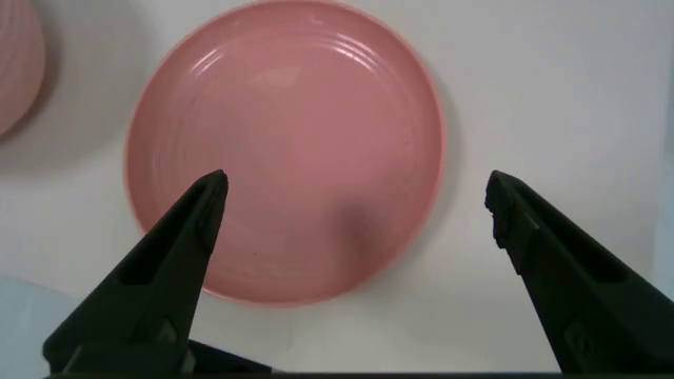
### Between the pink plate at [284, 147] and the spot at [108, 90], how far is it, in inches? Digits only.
5.1

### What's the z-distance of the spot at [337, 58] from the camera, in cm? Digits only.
20.3

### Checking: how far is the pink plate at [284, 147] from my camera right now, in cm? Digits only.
20.5

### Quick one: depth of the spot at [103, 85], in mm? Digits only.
227

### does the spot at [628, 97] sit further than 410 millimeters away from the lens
no

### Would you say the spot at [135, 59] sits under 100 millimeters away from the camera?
no

